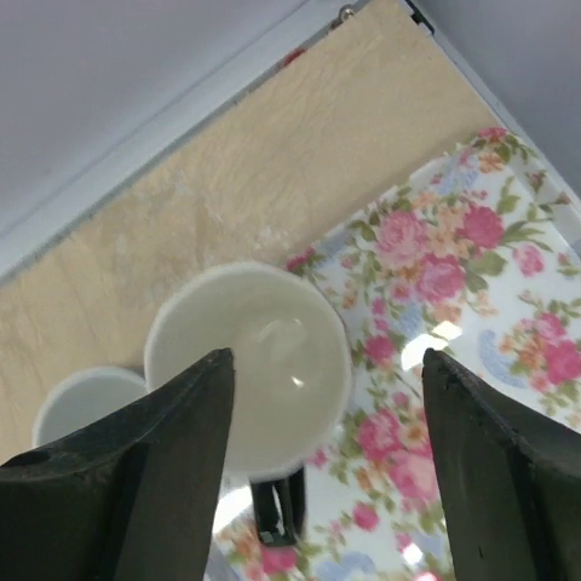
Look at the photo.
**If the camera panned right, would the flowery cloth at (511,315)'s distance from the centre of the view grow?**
no

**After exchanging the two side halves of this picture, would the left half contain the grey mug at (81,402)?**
no

